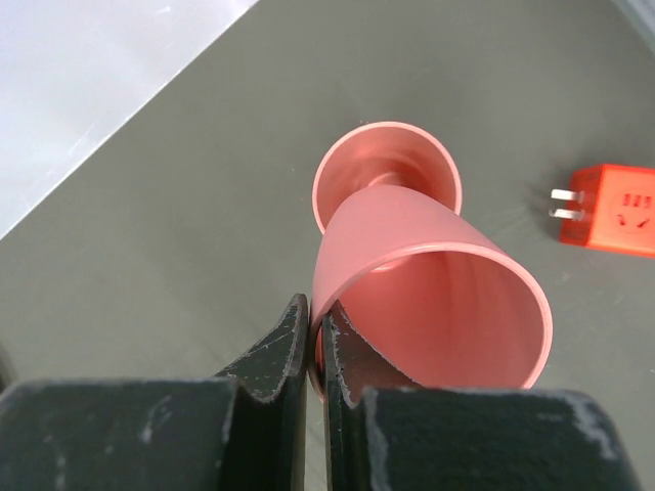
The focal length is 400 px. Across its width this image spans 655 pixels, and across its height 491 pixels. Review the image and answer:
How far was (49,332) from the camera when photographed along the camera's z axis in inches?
17.57

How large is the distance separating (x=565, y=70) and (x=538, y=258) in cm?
15.7

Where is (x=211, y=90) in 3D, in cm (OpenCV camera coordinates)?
(-11.3, -15.4, 38.8)

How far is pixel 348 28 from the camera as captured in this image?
0.358m

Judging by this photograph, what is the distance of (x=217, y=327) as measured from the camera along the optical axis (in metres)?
0.405

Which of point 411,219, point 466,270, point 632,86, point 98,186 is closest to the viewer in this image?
point 411,219

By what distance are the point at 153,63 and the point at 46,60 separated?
0.090m

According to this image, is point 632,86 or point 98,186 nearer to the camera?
point 632,86

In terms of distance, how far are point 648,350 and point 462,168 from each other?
0.709ft

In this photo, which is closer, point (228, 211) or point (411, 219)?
point (411, 219)

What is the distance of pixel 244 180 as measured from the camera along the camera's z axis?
38.8cm

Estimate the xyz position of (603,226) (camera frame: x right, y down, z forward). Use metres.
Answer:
(0.192, -0.016, 0.277)

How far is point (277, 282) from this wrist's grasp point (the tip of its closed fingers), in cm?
24.4

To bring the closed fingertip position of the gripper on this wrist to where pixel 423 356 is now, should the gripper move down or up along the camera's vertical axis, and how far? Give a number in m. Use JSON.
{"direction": "down", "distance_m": 0.026}

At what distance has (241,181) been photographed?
15.30 inches

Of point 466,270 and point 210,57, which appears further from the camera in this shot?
point 210,57

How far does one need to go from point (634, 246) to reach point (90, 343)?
0.511 metres

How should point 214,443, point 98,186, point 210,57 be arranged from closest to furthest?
1. point 214,443
2. point 210,57
3. point 98,186

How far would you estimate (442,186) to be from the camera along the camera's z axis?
0.831ft

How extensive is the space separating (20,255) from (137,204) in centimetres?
16.2

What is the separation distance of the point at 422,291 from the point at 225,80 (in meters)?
0.298

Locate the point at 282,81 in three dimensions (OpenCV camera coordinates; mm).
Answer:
(-41, -156, 373)

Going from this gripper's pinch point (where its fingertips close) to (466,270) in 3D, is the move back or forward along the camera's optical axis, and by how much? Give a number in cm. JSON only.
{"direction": "forward", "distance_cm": 2.6}

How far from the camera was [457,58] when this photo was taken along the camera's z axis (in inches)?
13.44

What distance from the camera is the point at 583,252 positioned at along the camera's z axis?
13.12 inches

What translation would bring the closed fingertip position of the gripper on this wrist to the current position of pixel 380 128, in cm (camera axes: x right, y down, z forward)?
(3.5, -9.1, 8.7)

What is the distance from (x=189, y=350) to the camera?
413 millimetres
